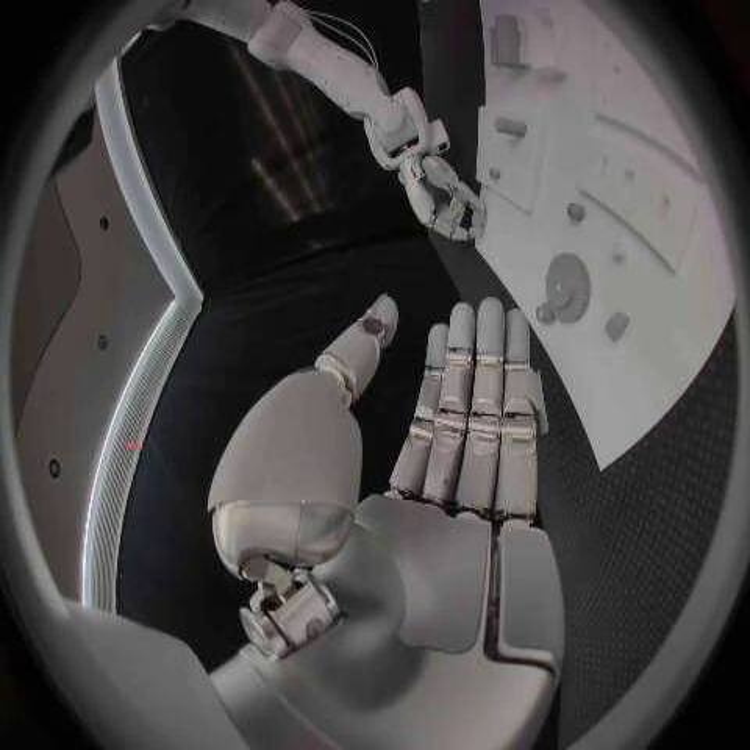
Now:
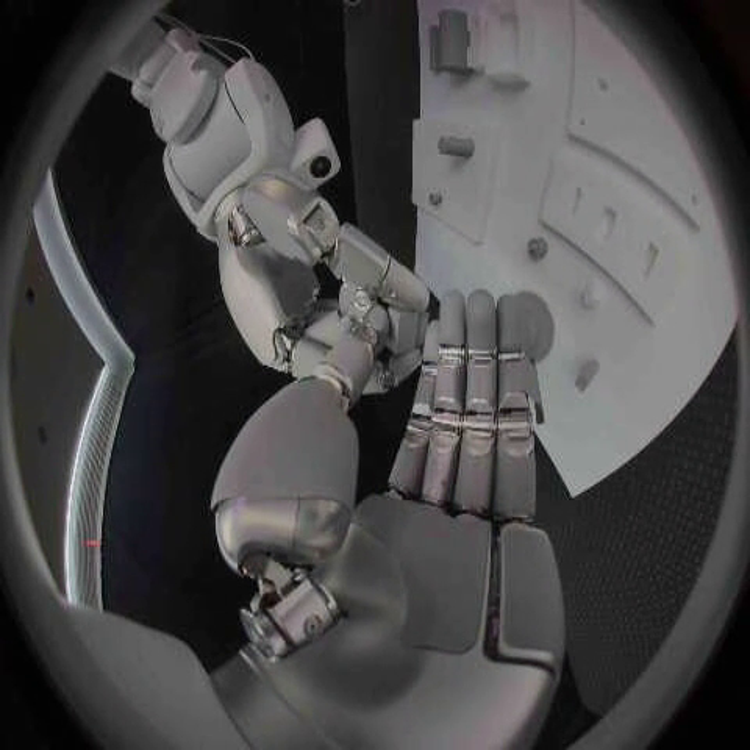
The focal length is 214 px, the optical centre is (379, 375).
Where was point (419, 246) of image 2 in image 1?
[482, 218]
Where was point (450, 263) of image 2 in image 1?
[507, 233]
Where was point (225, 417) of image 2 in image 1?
[287, 360]
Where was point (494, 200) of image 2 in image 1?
[542, 174]
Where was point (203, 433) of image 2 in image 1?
[264, 370]
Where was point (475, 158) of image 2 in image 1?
[527, 139]
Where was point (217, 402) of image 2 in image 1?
[281, 345]
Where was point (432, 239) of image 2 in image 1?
[493, 212]
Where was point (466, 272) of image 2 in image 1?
[520, 240]
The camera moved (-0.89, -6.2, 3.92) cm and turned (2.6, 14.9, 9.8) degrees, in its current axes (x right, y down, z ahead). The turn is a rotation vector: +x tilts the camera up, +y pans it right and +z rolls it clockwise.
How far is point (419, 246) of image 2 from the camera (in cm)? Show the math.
Same point in image 1: (482, 218)
Lens distortion: too large to triangulate
Depth by eye ≈ 33.3 cm
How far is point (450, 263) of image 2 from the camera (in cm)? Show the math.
Same point in image 1: (507, 233)
Lens distortion: too large to triangulate
Depth by eye ≈ 27.6 cm
